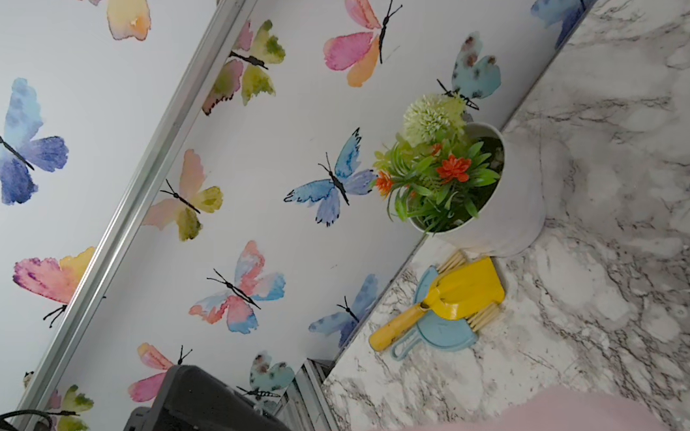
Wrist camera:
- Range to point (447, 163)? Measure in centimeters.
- Looks like 46.3 centimeters.
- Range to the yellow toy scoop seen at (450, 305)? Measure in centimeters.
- Looks like 56.4 centimeters.
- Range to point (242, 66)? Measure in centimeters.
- Looks like 53.8 centimeters.
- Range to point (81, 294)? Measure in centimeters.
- Looks like 51.6 centimeters.
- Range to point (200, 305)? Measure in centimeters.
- Looks like 63.8 centimeters.
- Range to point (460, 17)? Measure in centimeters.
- Looks like 62.3 centimeters.
